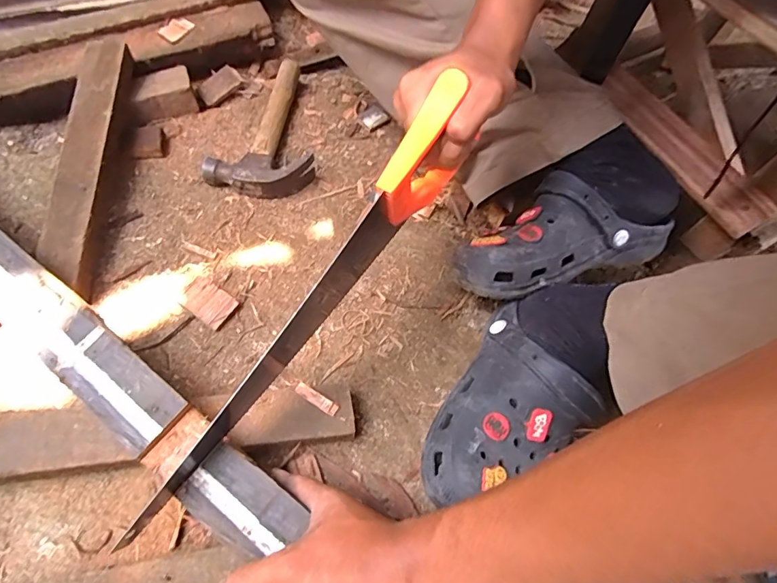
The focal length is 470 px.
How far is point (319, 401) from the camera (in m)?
0.407
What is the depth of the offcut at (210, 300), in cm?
49.1
